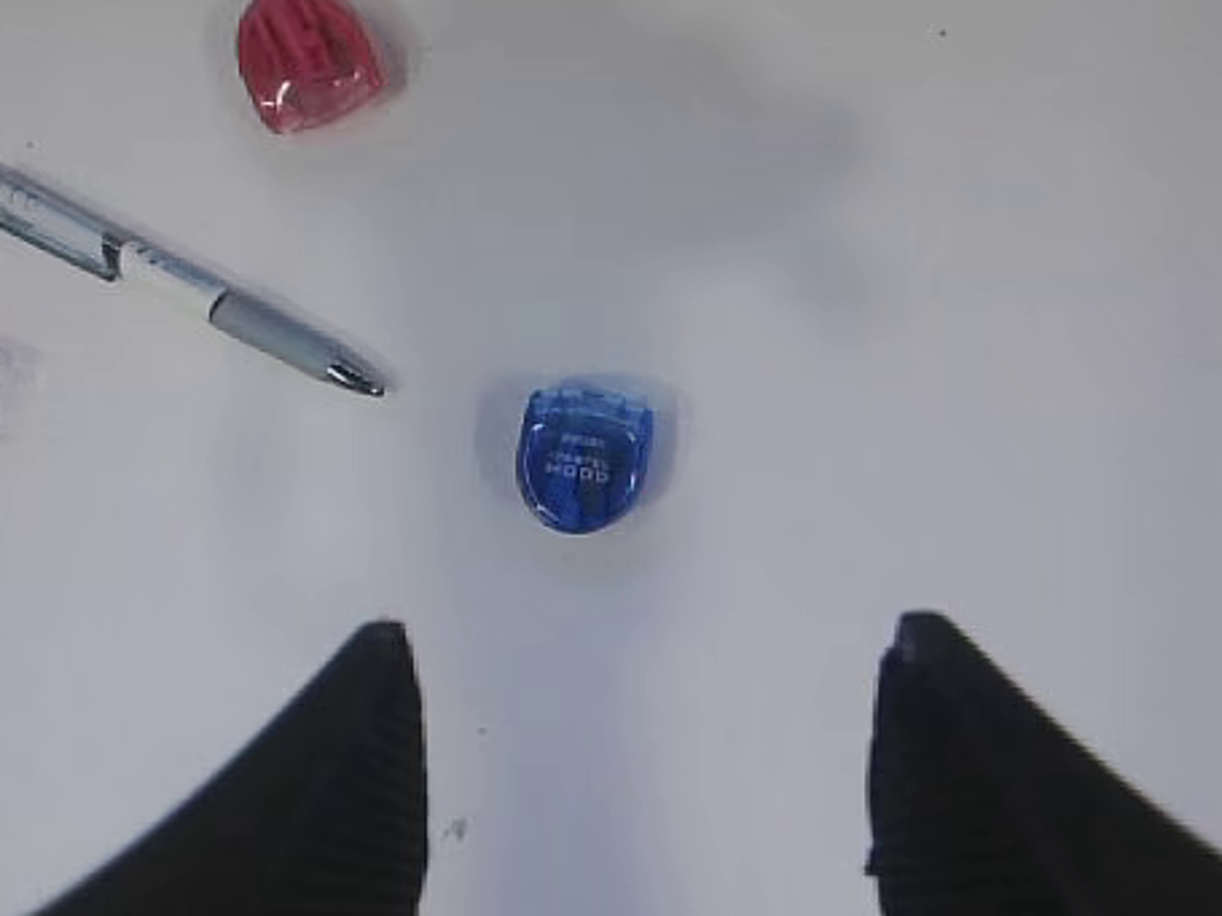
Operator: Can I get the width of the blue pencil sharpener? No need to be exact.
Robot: 4 centimeters
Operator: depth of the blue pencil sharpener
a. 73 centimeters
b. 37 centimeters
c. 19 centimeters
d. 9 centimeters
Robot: b
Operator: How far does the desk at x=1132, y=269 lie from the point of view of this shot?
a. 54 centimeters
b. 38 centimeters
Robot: b
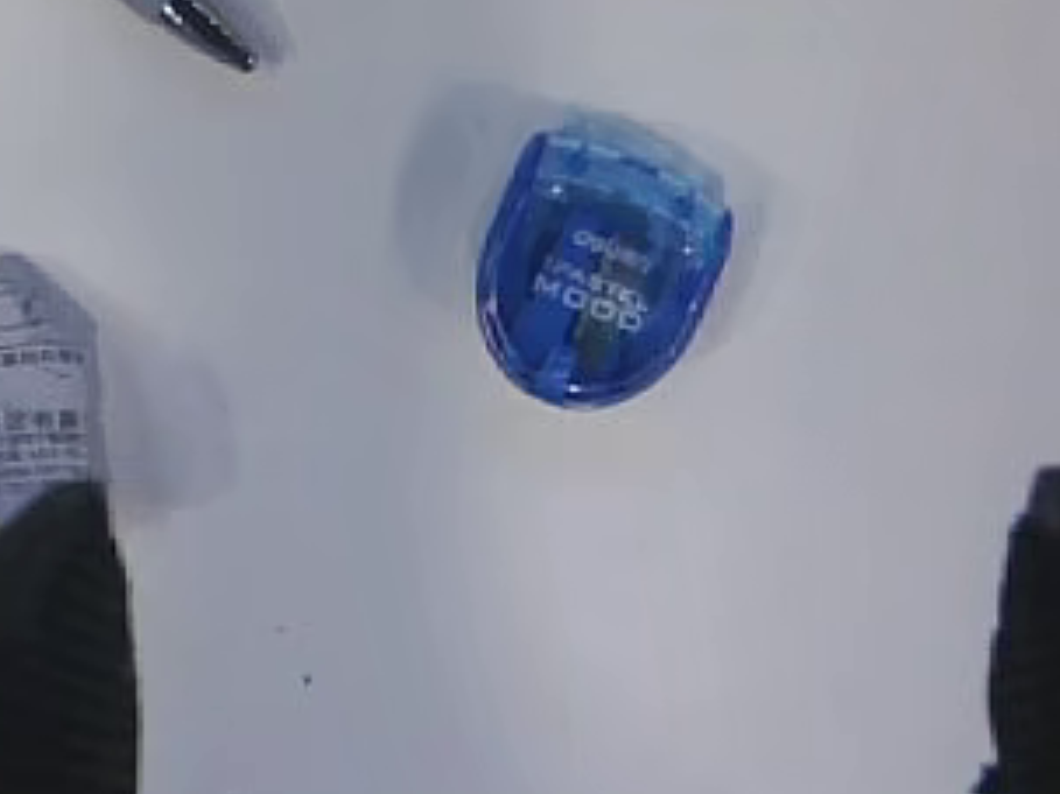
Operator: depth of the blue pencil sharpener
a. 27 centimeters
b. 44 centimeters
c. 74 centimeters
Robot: a
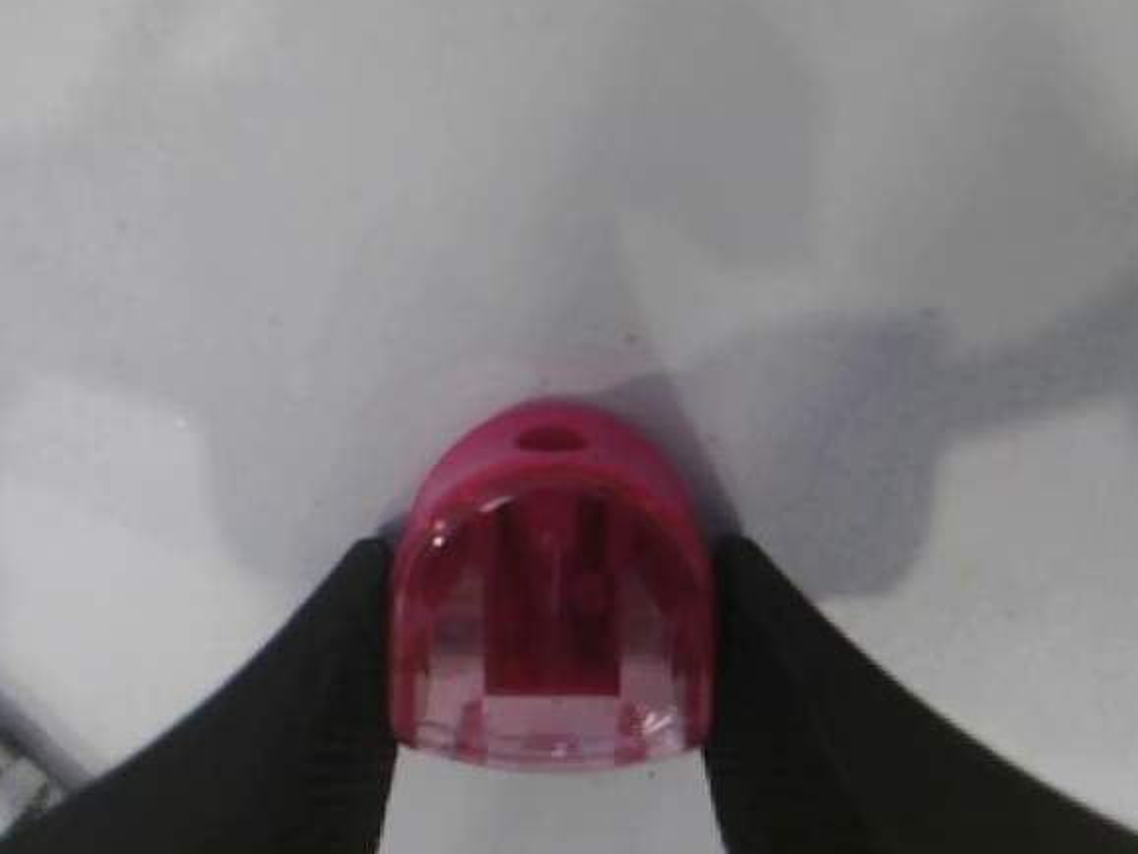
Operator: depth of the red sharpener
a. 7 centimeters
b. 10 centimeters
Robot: b
